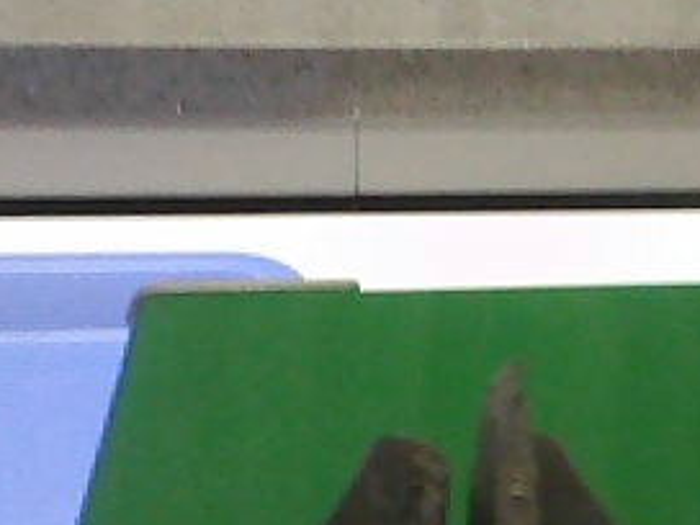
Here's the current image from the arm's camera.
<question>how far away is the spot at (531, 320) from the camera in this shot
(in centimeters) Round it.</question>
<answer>The depth is 44 centimeters.</answer>
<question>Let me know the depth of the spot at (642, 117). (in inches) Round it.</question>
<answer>Looks like 24 inches.</answer>
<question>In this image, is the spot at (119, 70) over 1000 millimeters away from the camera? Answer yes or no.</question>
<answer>no</answer>
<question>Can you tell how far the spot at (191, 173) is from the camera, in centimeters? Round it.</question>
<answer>The camera is 64 centimeters from the spot at (191, 173).</answer>
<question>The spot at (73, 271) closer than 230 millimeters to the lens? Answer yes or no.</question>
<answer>no</answer>
